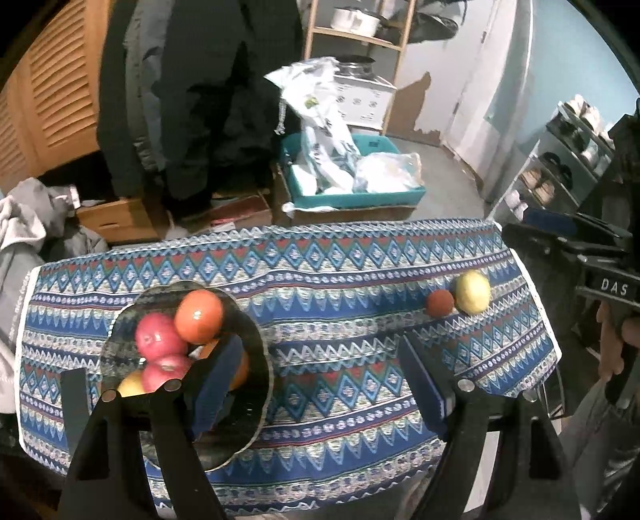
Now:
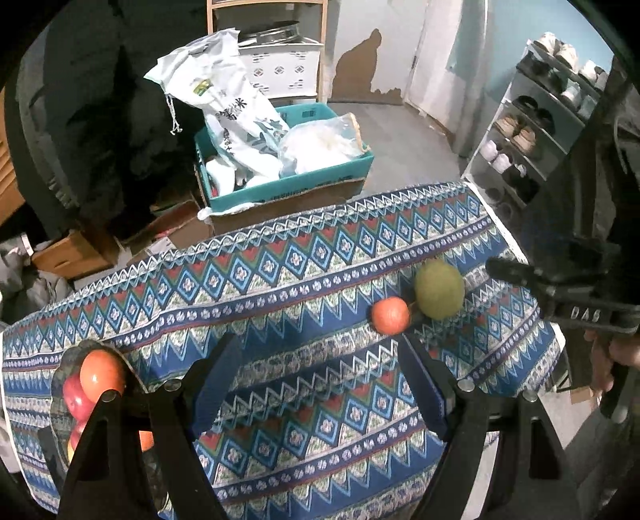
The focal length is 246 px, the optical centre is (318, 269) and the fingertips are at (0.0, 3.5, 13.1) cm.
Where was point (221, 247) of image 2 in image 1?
[322, 232]
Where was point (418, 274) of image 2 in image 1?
[459, 279]
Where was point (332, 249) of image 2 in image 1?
[401, 251]
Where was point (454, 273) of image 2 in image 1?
[486, 283]
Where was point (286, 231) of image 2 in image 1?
[371, 232]
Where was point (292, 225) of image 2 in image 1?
[375, 228]
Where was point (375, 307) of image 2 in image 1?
[430, 297]
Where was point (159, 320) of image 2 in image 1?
[265, 277]
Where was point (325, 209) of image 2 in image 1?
[395, 222]
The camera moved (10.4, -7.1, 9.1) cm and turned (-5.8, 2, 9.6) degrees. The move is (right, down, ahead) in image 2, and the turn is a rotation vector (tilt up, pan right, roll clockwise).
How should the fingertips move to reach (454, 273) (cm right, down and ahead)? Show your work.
Match in image 1: (486, 283)
Lens distortion: too large to triangulate
Estimated depth ~ 27.4 cm
Right of the camera ~ 17.0 cm
Down from the camera ~ 0.5 cm
Offset = (right, down, depth) - fingertips = (17.0, 0.5, 27.4) - (0.0, 3.5, 13.1) = (17.0, -3.0, 14.3) cm
Would the fingertips close on that exact spot? no
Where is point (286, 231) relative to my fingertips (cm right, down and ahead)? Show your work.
Match in image 1: (371, 232)
Lens distortion: small
With the camera's turn undone = (371, 232) rotated by (5.8, -2, -9.6) degrees = (354, 199)
Parallax in x = 354 - 286 = 68 px
Pixels from centre = 354 - 318 = 36 px
Depth = (focal length * move right - pixels from centre * move ahead) / parallax = (246 * 10.4 - 36 * 9.1) / 68 = (2558.4 - 327.6) / 68 = 2230.8 / 68 = 32.8 cm
Right of the camera = (x - centre x) * depth / focal length = (286 - 318) * 32.8 / 246 = -4.3 cm
Down from the camera = (y - centre y) * depth / focal length = (231 - 269) * 32.8 / 246 = -5.1 cm
Offset = (right, down, depth) - fingertips = (-4.3, -5.1, 32.8) - (0.0, 3.5, 13.1) = (-4.3, -8.6, 19.7) cm
Would the fingertips close on that exact spot? no
